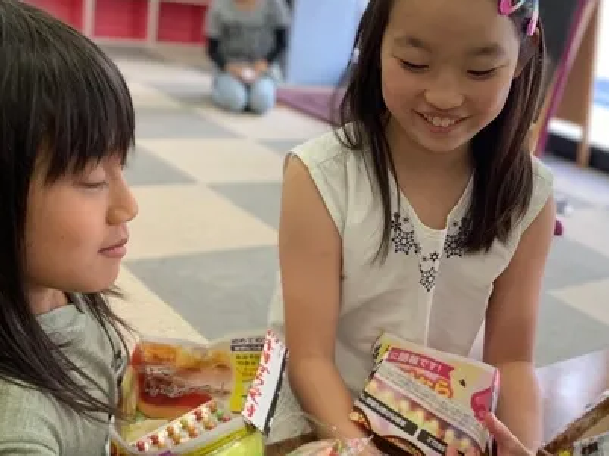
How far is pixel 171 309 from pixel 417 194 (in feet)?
4.14

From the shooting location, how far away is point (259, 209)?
303 centimetres

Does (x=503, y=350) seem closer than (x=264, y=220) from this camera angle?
Yes

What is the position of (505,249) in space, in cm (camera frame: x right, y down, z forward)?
(27, 3, 106)

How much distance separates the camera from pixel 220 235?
2.74 meters

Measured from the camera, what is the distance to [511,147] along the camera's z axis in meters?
1.02

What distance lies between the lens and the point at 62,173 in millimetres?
578

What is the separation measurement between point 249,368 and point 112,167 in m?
0.23

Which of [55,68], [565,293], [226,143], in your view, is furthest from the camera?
[226,143]

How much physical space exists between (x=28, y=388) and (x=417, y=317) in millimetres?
598

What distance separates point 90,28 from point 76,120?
17.4 ft

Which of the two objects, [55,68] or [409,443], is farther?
[409,443]

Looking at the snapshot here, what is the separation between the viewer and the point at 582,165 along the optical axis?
4.52 m

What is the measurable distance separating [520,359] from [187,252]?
163 centimetres

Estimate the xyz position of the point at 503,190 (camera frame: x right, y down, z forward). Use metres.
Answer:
(0.26, -0.05, 1.03)

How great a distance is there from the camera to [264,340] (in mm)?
749

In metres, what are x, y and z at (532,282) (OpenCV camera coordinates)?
(0.31, 0.07, 1.08)

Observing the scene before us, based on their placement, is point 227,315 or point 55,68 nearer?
point 55,68

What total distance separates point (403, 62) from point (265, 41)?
4.04m

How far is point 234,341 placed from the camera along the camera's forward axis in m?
0.76

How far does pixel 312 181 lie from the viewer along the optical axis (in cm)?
103

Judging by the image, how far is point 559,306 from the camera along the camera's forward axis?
8.52 feet

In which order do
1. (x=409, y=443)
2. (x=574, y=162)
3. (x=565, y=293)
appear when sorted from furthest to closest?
(x=574, y=162) → (x=565, y=293) → (x=409, y=443)
